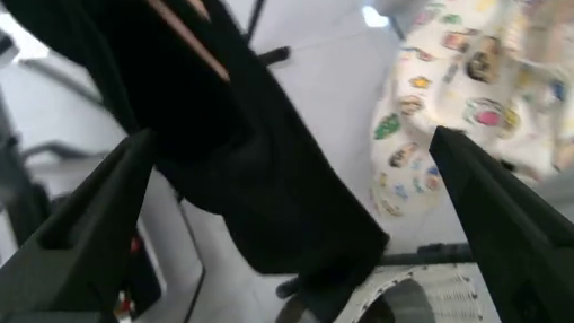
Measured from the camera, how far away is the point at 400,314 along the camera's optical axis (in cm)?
99.0

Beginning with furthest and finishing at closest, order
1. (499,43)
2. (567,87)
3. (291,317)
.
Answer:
(291,317)
(499,43)
(567,87)

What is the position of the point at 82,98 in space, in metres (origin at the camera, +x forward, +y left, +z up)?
(1.065, 0.626, 0.191)

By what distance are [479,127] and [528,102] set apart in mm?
84

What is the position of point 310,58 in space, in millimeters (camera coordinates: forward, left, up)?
(1349, -85, 384)

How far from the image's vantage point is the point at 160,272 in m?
0.81

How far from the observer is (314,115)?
1290mm

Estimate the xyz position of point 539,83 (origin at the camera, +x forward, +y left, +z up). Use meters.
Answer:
(0.340, -0.228, 0.071)

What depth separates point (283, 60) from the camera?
1.32 m

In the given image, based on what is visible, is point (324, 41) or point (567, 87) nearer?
point (567, 87)

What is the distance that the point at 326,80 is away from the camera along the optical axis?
1.34m

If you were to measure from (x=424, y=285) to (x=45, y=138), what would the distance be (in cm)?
109.4

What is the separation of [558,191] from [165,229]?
995 mm

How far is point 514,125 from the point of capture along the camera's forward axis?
35.4 cm

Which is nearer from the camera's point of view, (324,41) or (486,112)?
(486,112)

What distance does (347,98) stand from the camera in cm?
134.5

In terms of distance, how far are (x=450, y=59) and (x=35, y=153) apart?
1.06 meters

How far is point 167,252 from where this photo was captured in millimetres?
823

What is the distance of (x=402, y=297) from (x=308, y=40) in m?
0.93

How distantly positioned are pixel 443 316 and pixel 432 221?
1.597 feet

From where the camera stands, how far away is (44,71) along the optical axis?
3.458 feet

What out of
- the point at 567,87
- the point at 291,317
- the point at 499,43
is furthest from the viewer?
the point at 291,317

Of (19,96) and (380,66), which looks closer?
(19,96)
